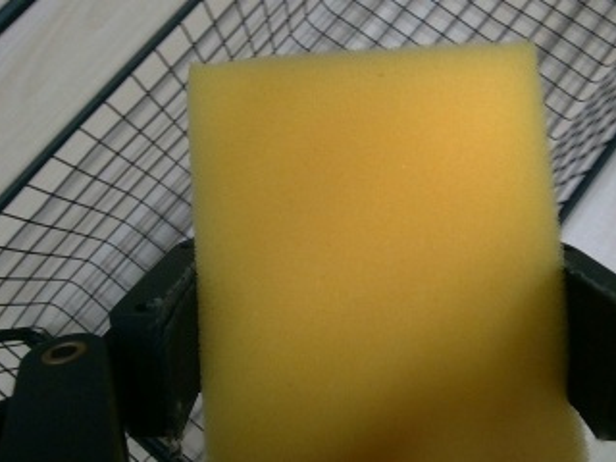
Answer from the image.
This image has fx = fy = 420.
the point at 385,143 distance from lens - 3.0 inches
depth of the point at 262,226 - 3.0 inches
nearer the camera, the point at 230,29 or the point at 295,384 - the point at 295,384
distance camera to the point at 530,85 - 3.0 inches
